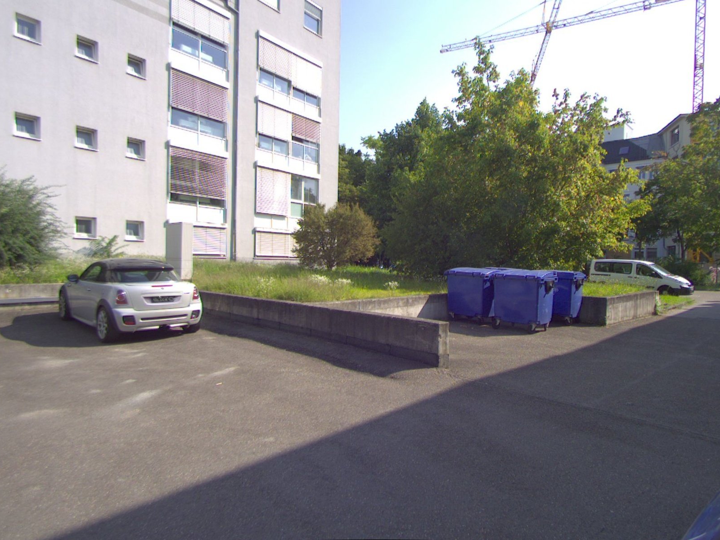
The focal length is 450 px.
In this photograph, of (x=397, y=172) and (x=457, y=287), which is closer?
(x=457, y=287)

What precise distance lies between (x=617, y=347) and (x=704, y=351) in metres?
1.60

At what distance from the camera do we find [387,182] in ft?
110

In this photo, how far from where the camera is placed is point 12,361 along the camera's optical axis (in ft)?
21.1

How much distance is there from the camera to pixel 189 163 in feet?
62.9

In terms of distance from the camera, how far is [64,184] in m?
15.7

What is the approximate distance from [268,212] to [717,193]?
31975 mm

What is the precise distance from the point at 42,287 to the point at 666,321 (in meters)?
15.8

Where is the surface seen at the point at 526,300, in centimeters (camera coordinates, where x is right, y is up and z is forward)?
(368, -64, 972)

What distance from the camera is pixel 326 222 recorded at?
19611 mm

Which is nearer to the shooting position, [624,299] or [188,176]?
[624,299]

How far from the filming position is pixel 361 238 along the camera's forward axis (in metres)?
20.1

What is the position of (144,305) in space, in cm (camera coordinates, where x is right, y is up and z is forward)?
(-373, -60, 792)

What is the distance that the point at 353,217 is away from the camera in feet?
65.1

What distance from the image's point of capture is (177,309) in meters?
8.24

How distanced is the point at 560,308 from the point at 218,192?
633 inches

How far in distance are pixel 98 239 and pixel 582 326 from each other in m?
16.2

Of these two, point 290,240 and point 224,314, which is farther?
point 290,240

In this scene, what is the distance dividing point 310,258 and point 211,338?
448 inches

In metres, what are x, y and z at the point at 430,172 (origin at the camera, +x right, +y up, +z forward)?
(2.58, 3.43, 16.10)

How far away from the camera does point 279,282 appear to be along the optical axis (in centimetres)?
1044

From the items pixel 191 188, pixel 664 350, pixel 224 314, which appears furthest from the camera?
pixel 191 188

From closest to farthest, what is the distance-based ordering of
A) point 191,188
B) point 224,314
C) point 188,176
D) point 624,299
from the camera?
point 224,314
point 624,299
point 191,188
point 188,176
